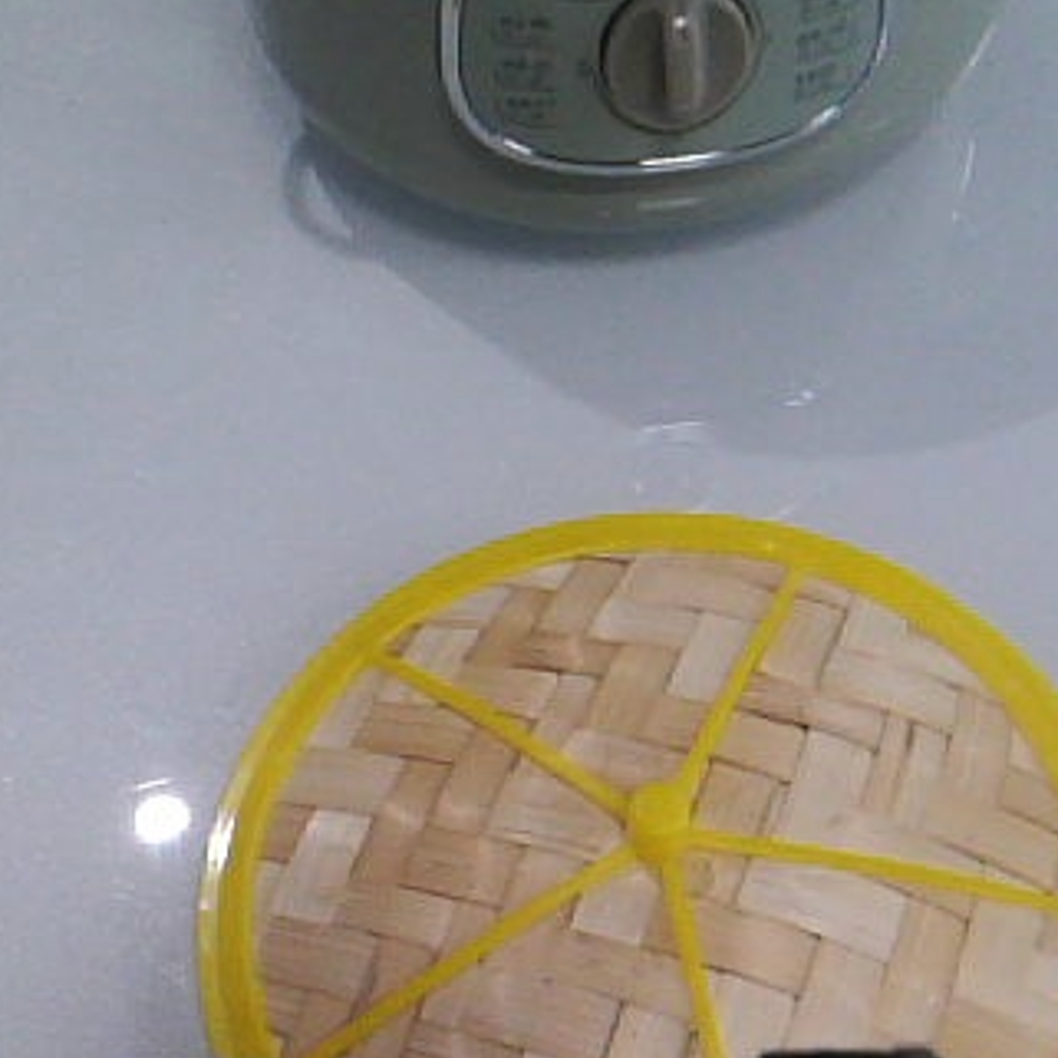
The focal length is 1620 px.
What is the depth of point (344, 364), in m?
0.504
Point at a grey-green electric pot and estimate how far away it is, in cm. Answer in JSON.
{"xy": [522, 103], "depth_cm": 45.1}
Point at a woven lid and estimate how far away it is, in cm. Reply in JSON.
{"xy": [647, 802], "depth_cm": 37.0}
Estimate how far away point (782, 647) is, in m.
0.403
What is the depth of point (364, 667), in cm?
41.8
